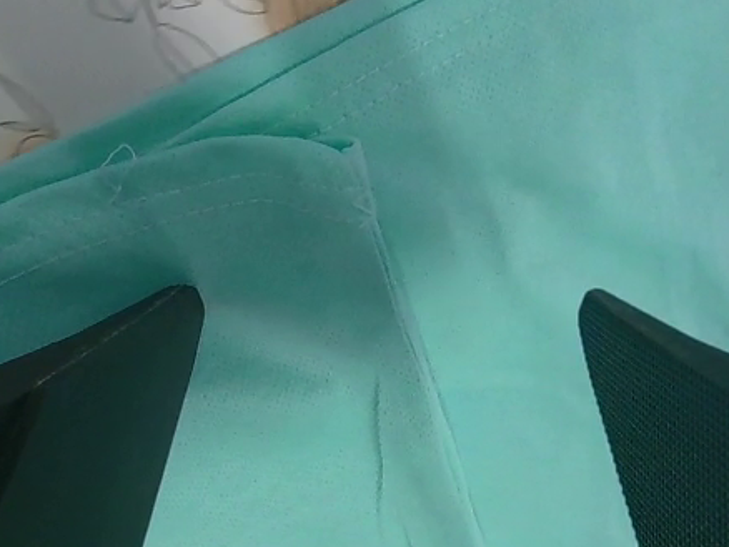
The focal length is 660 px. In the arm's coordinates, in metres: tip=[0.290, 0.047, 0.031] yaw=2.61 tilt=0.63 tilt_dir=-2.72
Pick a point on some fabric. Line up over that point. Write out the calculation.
Fabric: pixel (653, 95)
Spot straight below the gripper: (365, 283)
Error right in the picture ≈ 0.084 m
Error up in the picture ≈ 0.040 m
Picture right, in the arm's axes = (cos(yaw), sin(yaw)) = (cos(2.61), sin(2.61)) = (-0.862, 0.507)
Picture up, in the arm's axes = (-sin(yaw), cos(yaw)) = (-0.507, -0.862)
Move = error right * picture right + error up * picture up = 0.084 * (-0.862, 0.507) + 0.040 * (-0.507, -0.862) = (-0.093, 0.008) m
Goal = tip + move = (0.290, 0.047) + (-0.093, 0.008) = (0.197, 0.055) m
Distance to move = sqrt((-0.093)^2 + 0.008^2) = 0.093 m
Lined up before moving (within 0.02 m)? 0.093 >= 0.02, so no
